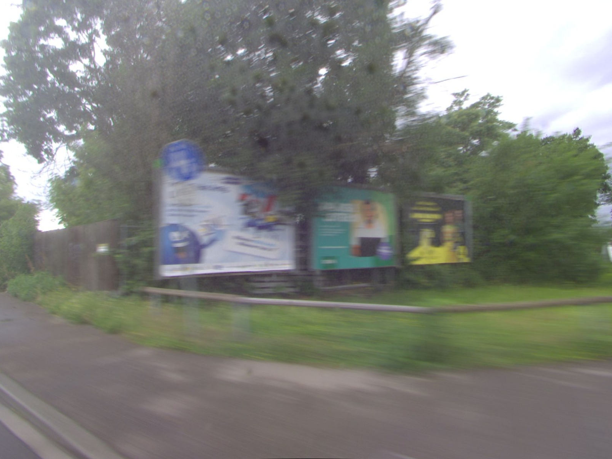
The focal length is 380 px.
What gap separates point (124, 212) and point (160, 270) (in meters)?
2.18

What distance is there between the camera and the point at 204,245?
925 centimetres

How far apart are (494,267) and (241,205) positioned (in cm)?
1068

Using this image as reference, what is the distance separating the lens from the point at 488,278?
49.2 ft

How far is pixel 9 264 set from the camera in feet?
44.4

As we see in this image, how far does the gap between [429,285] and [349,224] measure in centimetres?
373

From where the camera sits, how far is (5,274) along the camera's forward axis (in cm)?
1259

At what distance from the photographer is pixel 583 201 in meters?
16.8

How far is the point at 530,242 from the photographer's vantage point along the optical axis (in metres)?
14.1

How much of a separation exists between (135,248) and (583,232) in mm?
14309

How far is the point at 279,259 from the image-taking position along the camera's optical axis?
10462mm

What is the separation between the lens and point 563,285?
556 inches

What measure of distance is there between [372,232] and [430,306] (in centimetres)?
417

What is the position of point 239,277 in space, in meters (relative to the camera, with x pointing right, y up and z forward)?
(-1.76, -1.21, 9.87)

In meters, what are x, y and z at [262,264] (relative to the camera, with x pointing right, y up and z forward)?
(-1.16, -0.92, 10.16)

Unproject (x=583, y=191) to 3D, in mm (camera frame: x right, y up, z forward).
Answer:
(10618, 1414, 14393)

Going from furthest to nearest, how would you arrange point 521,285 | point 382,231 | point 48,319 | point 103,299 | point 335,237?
1. point 521,285
2. point 382,231
3. point 335,237
4. point 103,299
5. point 48,319

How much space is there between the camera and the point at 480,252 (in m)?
17.0

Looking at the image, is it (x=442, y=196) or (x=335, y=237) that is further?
(x=442, y=196)

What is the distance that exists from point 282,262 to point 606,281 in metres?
13.9

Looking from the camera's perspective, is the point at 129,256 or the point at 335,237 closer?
the point at 129,256

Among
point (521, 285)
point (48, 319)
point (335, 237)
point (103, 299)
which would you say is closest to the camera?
point (48, 319)

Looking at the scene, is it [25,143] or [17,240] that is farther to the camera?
[25,143]
